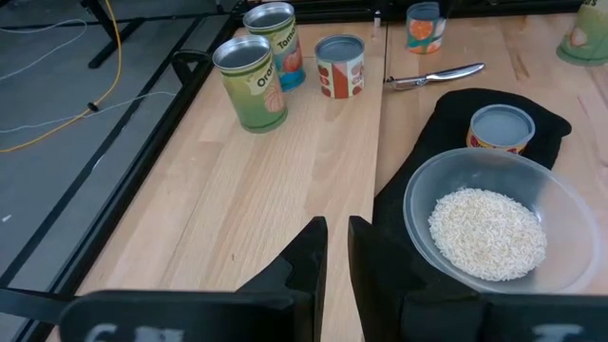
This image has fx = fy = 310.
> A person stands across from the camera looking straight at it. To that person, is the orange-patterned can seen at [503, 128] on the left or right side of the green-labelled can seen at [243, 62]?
Left.
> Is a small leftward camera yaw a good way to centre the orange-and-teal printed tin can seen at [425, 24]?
No.
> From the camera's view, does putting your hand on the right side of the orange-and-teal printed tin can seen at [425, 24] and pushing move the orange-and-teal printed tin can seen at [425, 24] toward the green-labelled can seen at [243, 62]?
Yes.
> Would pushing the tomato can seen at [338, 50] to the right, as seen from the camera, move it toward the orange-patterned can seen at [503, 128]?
Yes.
